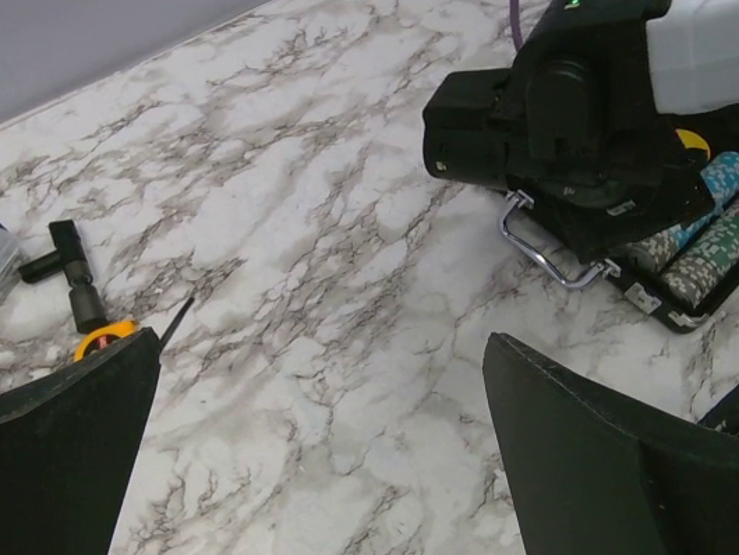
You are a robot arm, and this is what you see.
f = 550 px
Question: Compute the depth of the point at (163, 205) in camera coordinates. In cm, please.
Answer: about 57.9 centimeters

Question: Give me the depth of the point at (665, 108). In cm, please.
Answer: about 25.3 centimeters

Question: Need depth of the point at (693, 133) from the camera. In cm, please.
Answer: about 59.1 centimeters

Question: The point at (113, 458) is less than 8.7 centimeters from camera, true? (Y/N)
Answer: N

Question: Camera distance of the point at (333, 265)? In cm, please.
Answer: about 55.0 centimeters

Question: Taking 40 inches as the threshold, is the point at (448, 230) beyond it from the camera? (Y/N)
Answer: N

